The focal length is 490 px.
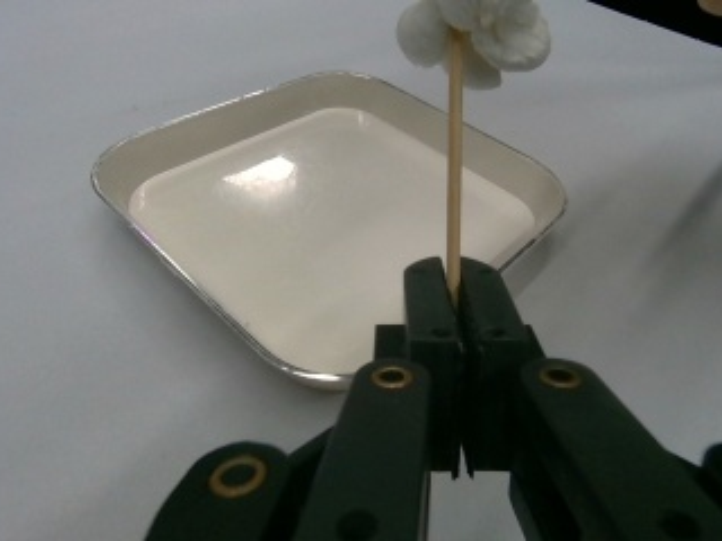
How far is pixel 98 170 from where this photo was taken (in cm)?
18.9

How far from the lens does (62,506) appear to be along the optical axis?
0.411 feet

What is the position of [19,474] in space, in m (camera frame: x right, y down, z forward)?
(-0.087, 0.052, 0.130)

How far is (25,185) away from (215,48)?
0.515 feet

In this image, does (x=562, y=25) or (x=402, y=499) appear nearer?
(x=402, y=499)

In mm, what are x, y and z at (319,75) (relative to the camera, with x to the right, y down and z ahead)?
(-21, -102, 255)

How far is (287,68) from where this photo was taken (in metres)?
0.303

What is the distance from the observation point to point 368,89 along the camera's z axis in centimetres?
25.9

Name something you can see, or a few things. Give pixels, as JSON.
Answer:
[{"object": "thin wooden skewer", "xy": [454, 158]}]

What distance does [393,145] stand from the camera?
24.8 centimetres

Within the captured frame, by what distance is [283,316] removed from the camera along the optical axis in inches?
6.62

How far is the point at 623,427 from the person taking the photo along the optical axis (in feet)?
0.189

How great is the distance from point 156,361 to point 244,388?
0.097 ft

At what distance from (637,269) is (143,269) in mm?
196

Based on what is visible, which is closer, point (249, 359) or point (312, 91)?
point (249, 359)

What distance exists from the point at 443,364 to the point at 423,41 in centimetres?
7.8

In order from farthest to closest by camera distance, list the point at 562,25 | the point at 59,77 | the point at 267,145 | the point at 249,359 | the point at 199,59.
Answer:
the point at 562,25
the point at 199,59
the point at 59,77
the point at 267,145
the point at 249,359

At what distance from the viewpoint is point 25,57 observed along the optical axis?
0.939 feet
